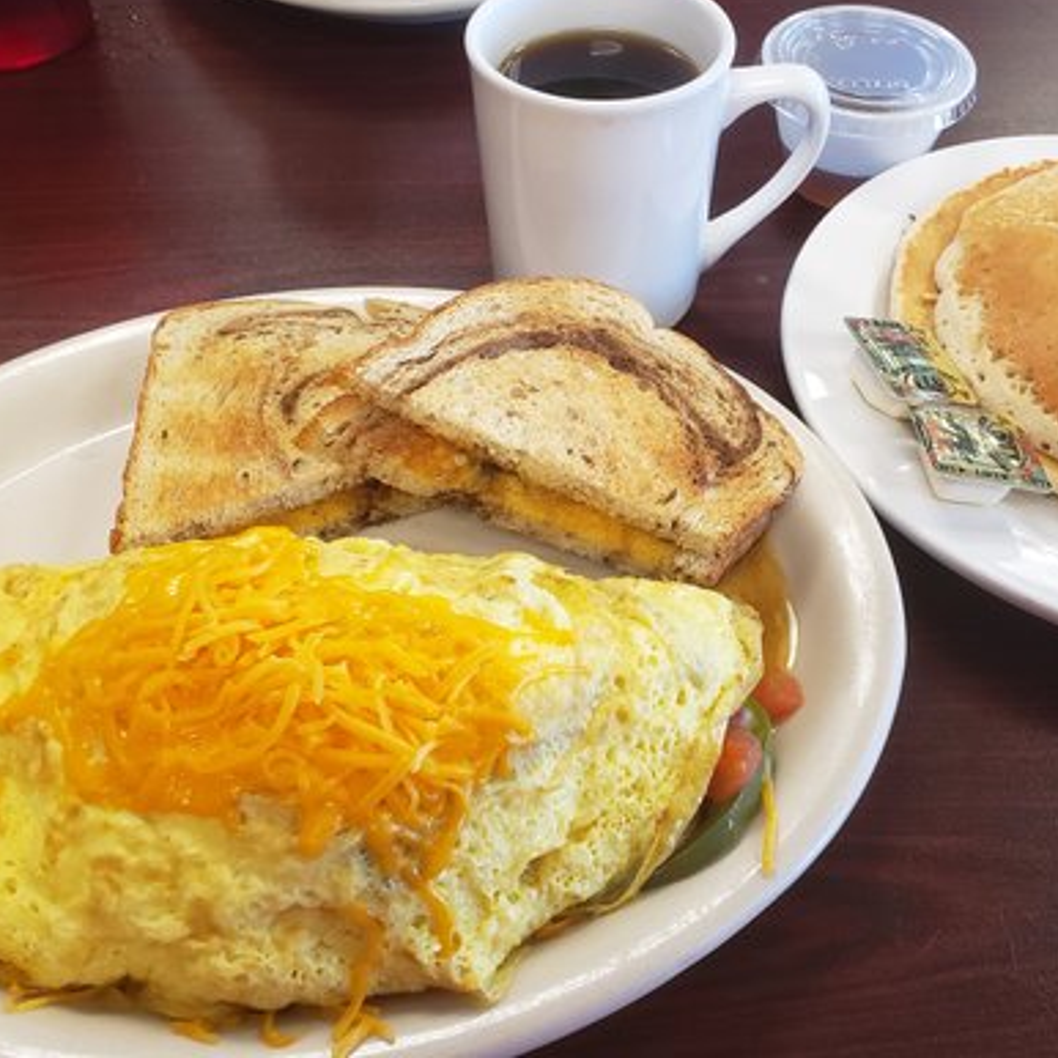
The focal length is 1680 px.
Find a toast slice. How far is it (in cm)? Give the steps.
Location: (579, 428)
Edge pixels: (365, 357), (788, 494)
Apparent span = sqrt((788 - 365)^2 + (494 - 357)^2) = 445 px
Actual span ≈ 12.0 cm
Depth = focal length * actual span / apparent span = 1680 * 12.0 / 445 = 45.3 cm
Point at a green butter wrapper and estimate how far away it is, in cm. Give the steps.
Location: (974, 453)
Edge pixels: (911, 420), (1051, 489)
Apparent span = sqrt((1051 - 911)^2 + (489 - 420)^2) = 156 px
Actual span ≈ 4.2 cm
Depth = focal length * actual span / apparent span = 1680 * 4.2 / 156 = 45.2 cm
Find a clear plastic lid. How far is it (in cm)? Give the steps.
Location: (881, 72)
Edge pixels: (771, 31), (971, 108)
Apparent span = sqrt((971 - 771)^2 + (108 - 31)^2) = 214 px
Actual span ≈ 7.7 cm
Depth = focal length * actual span / apparent span = 1680 * 7.7 / 214 = 60.4 cm
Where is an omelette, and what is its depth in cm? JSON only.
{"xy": [275, 768], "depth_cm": 34.2}
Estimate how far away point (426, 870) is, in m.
0.349
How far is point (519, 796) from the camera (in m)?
0.360
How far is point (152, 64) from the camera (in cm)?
63.7
